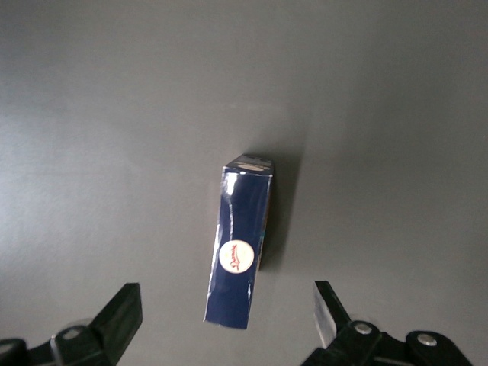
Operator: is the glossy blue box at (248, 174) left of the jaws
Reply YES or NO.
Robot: NO
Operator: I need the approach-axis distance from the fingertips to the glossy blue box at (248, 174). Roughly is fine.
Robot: 4in
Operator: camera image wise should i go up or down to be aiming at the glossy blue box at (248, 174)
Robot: up
